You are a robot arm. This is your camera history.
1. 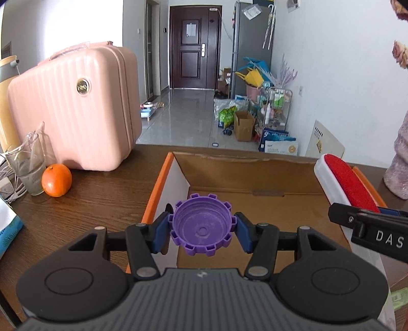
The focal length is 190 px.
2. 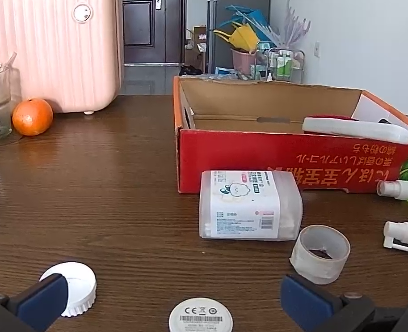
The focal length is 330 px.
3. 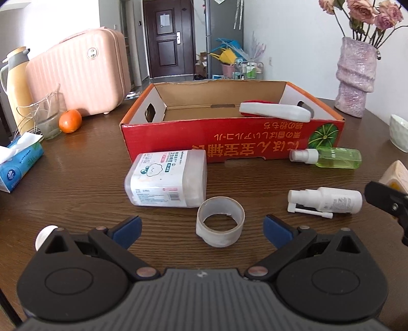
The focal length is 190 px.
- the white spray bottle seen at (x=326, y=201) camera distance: 174 mm
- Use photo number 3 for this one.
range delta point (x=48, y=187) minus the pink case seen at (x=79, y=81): -133 mm
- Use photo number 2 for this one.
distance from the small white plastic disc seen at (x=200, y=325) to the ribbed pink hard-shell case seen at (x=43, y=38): 475 mm
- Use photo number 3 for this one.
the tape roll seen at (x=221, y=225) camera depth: 189 mm
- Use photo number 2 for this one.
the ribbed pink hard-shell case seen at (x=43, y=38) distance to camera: 459 mm
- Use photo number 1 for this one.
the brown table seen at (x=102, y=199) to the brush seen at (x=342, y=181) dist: 338 mm
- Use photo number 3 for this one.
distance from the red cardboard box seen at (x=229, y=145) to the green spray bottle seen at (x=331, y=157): 154 mm
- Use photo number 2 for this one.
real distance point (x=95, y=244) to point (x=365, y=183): 292 mm
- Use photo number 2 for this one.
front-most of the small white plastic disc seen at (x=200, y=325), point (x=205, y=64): The small white plastic disc seen at (x=200, y=325)
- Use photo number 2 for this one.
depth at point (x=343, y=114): 548 mm
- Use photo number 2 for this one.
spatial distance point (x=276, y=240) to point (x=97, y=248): 149 mm
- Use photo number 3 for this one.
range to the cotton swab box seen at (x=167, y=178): 182 mm
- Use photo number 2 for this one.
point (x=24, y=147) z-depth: 428 mm
